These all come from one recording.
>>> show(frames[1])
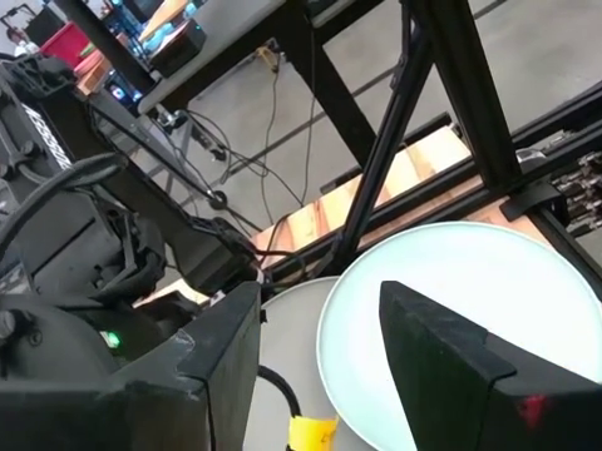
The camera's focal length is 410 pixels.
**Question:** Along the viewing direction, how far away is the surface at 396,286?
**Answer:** 10.4 centimetres

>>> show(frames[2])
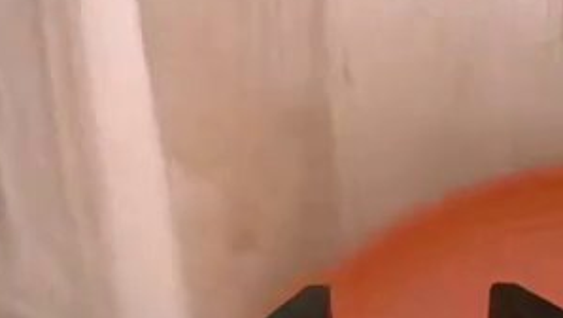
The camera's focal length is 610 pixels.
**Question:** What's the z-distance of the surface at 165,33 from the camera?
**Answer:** 16.4 centimetres

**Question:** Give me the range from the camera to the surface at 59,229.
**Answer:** 17.5 centimetres

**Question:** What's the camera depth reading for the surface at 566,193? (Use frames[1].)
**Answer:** 50.4 centimetres

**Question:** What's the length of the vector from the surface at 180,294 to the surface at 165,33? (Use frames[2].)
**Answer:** 7.0 centimetres

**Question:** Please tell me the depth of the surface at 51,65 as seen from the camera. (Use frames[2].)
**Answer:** 16.9 centimetres

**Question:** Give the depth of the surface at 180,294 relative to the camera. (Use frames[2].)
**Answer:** 17.4 centimetres

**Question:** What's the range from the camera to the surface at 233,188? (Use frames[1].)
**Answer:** 261.4 centimetres

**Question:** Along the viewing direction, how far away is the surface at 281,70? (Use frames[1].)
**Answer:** 343.3 centimetres

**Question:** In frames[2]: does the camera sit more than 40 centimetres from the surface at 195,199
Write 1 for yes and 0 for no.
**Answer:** 0

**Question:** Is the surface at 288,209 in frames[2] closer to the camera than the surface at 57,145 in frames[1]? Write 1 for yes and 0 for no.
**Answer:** 1

